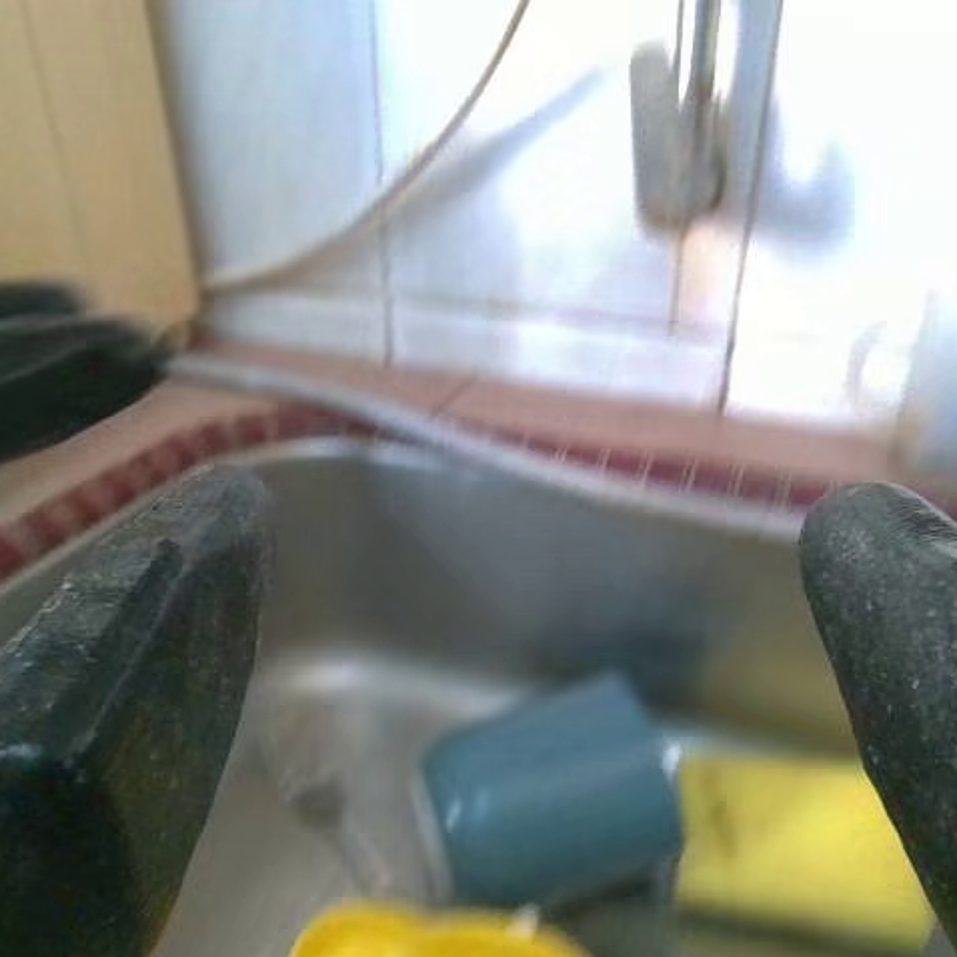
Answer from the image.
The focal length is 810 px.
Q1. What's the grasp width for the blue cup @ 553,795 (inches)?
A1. 3.6 in

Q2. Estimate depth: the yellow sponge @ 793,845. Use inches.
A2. 12.8 in

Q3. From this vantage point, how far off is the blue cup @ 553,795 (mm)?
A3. 306 mm

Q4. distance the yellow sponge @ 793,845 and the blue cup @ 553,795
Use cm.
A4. 10.5 cm

